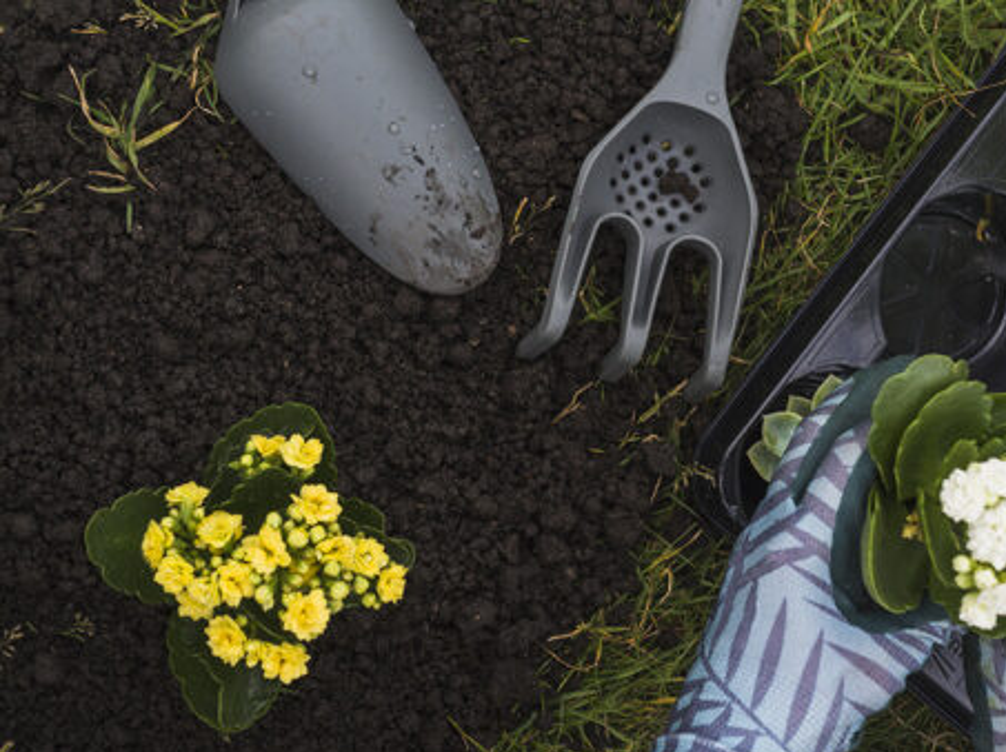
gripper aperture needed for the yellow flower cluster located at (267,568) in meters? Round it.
0.12m

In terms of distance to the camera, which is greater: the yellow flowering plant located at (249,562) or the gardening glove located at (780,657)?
The gardening glove

